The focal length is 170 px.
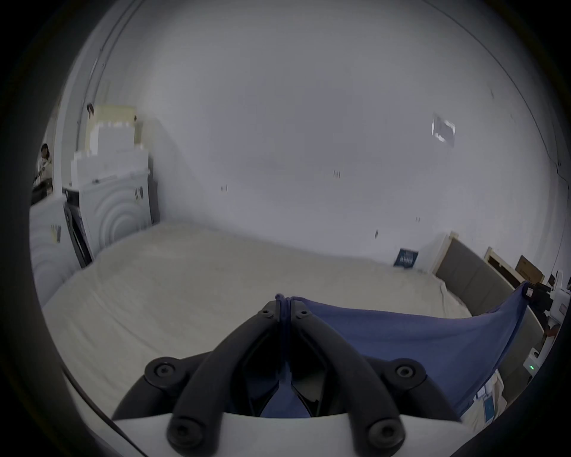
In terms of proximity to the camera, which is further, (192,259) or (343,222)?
(343,222)

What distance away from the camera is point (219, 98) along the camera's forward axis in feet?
2.52

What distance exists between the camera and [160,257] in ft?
2.10

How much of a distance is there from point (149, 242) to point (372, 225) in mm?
1280

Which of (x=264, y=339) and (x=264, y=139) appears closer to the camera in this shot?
(x=264, y=339)

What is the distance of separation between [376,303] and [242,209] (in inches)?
35.09

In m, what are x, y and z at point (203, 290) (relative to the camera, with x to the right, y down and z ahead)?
(-0.305, 0.229, 0.551)

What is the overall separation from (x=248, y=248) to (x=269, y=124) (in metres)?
0.70

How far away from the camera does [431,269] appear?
0.94 meters

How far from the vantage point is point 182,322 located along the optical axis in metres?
0.41

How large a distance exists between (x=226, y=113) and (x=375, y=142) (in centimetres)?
86.4

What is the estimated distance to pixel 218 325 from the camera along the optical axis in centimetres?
44.0

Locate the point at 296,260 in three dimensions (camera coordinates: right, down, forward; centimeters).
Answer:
(5.6, 16.5, 87.4)

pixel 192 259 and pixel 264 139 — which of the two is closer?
pixel 192 259

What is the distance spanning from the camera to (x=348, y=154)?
81.2cm

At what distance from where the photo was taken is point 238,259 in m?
0.79

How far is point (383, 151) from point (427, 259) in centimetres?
85.2

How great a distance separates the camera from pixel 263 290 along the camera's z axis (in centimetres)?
62.2

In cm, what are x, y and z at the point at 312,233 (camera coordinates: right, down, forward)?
(15.9, 2.8, 100.4)

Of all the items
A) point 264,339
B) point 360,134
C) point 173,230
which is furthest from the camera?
point 173,230

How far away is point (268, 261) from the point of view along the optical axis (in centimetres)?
82.2

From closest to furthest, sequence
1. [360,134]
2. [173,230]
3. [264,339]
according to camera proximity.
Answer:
[264,339], [360,134], [173,230]

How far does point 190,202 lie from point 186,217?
13.0 cm
